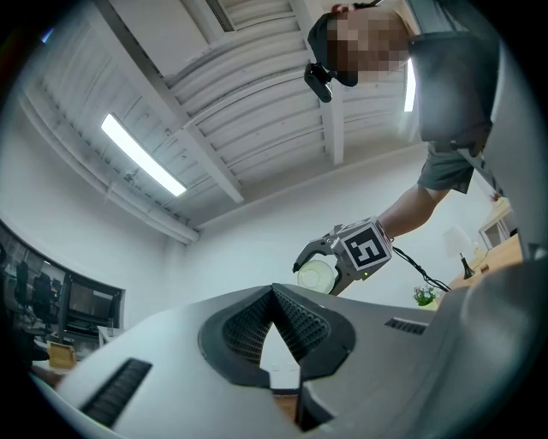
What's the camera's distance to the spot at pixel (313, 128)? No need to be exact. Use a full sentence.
The spot at pixel (313, 128) sits 4 feet from the camera.
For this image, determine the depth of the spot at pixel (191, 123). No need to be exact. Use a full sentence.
The picture puts the spot at pixel (191, 123) at a depth of 3 feet.
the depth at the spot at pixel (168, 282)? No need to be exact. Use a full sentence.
From where the picture was taken, the spot at pixel (168, 282) is about 5 feet away.
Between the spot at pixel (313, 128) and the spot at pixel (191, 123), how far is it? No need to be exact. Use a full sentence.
The distance from the spot at pixel (191, 123) to the spot at pixel (313, 128) is 4 feet.
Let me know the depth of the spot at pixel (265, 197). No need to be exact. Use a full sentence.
By my estimate, the spot at pixel (265, 197) is 6 feet from the camera.
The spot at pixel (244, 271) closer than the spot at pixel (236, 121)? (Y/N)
N.
